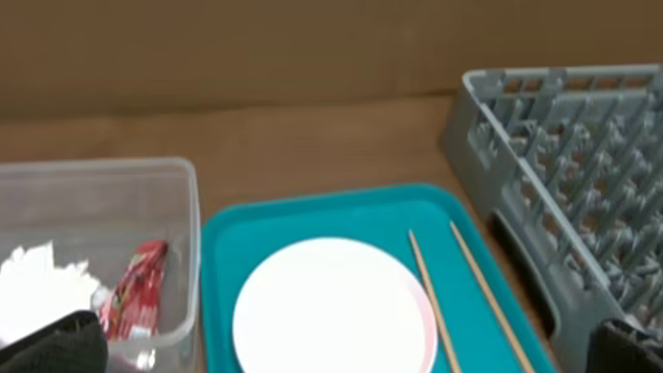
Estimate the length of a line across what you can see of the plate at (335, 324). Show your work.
Real size ≈ 18.6 cm
Opposite edges: (233, 333), (436, 333)
Size in the image = 436 - 233 = 203 px
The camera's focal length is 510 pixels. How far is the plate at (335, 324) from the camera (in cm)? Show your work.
Depth = focal length * real size / size in the image = 510 * 18.6 / 203 = 46.7 cm
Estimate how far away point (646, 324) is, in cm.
52.2
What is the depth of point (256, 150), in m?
0.65
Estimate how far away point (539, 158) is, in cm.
67.1
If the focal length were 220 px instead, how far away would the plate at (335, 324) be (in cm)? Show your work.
Depth = focal length * real size / size in the image = 220 * 18.6 / 203 = 20.2 cm
